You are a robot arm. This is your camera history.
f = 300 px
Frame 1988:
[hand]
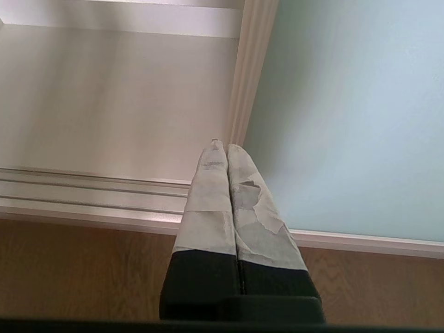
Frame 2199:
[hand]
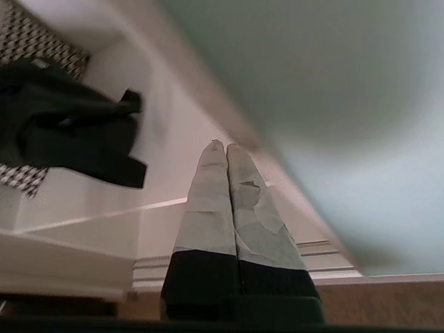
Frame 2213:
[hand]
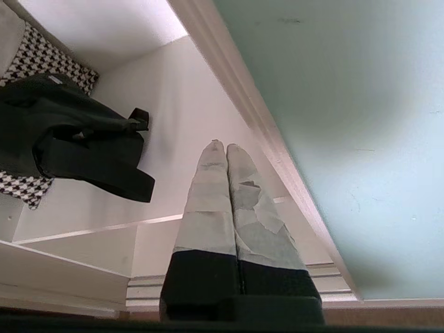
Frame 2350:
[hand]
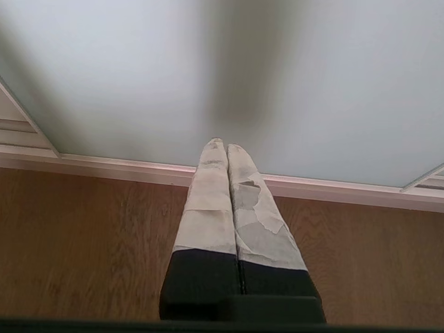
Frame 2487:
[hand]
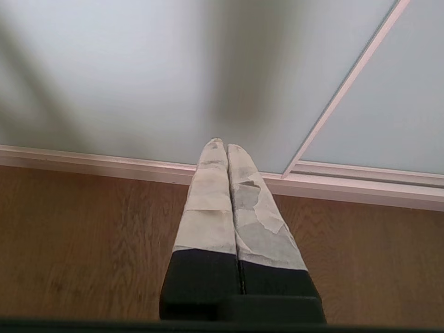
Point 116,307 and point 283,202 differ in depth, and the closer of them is point 116,307.
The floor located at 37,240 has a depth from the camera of 65 cm.
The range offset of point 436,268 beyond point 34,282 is 15 cm.
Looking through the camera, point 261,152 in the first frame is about 35 cm away.
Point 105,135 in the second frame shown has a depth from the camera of 50 cm.
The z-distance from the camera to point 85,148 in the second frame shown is 39 cm.
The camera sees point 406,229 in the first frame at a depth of 58 cm.
